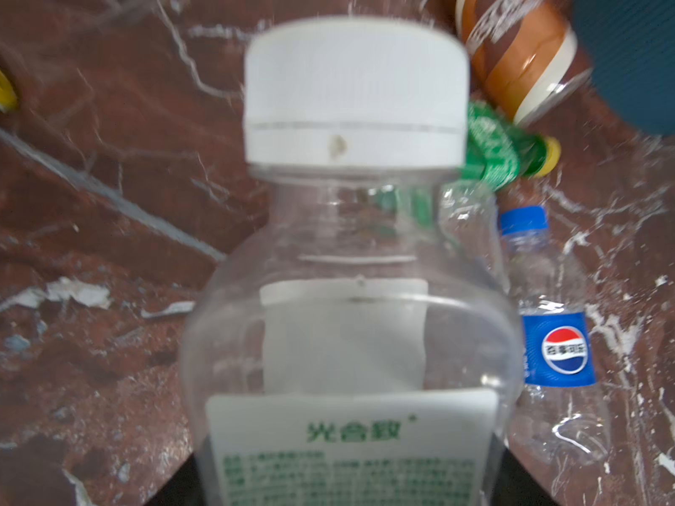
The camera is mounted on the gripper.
Depth to the spot at (668, 362), please. Use a full sentence.

Looking through the camera, the spot at (668, 362) is about 259 mm away.

How far off is the spot at (660, 294) from whoever took this picture? Tell me briefly.

The depth at the spot at (660, 294) is 265 mm.

Can you tell if the spot at (512, 203) is more than 200 mm away from the camera? True or false?

True.

